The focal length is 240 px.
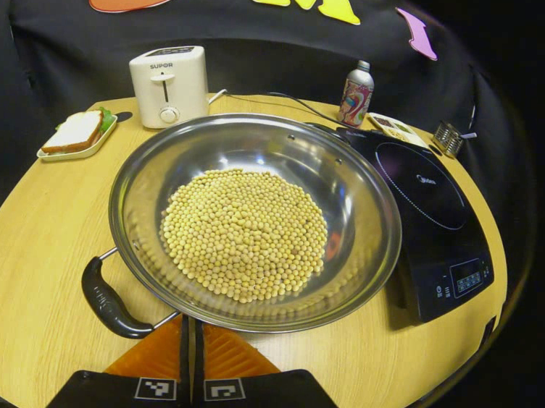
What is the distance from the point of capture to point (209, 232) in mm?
211

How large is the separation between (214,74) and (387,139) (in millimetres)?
463

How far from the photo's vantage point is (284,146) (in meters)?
0.283

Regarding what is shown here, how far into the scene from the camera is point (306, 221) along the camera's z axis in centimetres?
24.5

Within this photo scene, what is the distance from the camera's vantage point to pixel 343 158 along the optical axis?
0.848 ft

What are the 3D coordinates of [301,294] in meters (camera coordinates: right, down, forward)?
(0.028, 0.084, 0.180)

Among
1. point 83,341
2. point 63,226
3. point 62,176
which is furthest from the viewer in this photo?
point 62,176

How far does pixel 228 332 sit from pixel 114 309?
0.255 ft

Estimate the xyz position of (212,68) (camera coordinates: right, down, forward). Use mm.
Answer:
(-123, -416, 510)

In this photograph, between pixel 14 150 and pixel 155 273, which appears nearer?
pixel 155 273

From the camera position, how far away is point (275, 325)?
0.393ft

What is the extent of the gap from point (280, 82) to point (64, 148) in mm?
567

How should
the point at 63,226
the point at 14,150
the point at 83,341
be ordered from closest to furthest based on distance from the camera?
the point at 83,341 < the point at 63,226 < the point at 14,150

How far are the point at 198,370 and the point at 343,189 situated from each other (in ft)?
0.773

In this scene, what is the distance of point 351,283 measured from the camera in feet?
0.560

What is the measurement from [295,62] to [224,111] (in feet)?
1.031

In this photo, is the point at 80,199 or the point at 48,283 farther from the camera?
the point at 80,199

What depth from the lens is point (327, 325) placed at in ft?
0.568

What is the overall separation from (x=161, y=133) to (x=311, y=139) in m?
0.174

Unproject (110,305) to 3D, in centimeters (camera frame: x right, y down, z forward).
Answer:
(-10.0, 7.6, 10.9)

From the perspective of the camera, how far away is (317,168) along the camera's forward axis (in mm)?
276

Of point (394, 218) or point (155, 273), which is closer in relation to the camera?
point (155, 273)

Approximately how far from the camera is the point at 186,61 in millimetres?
267
